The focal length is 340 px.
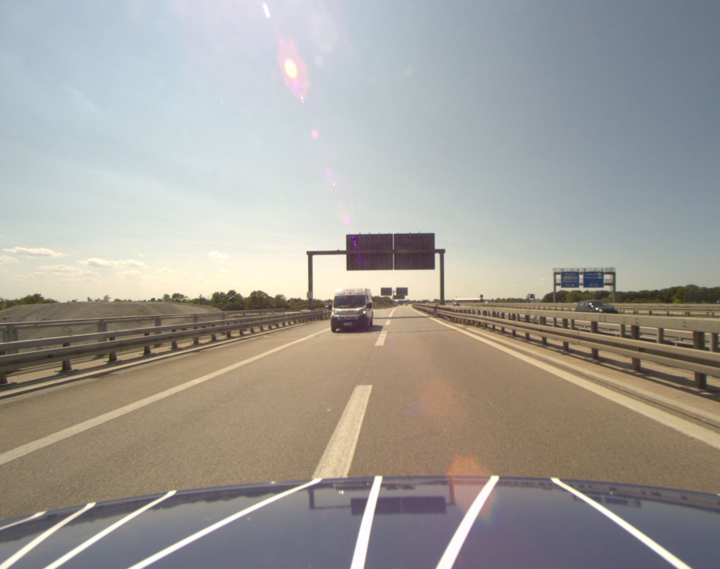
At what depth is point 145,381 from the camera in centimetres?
820

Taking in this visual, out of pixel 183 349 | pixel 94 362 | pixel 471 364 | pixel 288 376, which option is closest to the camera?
pixel 288 376

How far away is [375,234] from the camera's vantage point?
39.2m

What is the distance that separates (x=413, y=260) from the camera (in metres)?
38.7

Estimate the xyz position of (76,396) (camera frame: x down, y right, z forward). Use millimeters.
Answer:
(2207, -5538, 6981)

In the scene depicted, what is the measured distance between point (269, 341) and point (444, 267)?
2578 centimetres

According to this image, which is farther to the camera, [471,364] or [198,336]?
[198,336]

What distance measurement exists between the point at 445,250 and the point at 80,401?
34.8 m

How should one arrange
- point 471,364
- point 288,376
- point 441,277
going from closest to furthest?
point 288,376
point 471,364
point 441,277

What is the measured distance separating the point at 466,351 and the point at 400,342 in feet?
11.4

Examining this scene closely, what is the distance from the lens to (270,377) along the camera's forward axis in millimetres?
7921

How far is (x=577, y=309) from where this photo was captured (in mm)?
27097

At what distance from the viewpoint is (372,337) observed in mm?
15632

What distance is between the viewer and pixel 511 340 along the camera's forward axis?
12453 millimetres

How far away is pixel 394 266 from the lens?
38.8m

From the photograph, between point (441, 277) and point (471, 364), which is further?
point (441, 277)

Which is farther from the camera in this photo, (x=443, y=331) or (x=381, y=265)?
(x=381, y=265)

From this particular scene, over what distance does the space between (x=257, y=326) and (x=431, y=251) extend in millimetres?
23870

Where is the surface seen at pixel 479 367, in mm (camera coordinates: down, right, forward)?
(2024, 2994, 8213)

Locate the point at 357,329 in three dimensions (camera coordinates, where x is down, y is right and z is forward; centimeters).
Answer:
(236, -3, 1813)

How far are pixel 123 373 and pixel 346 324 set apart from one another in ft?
34.5

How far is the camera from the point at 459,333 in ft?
53.4

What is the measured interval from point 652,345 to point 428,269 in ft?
101
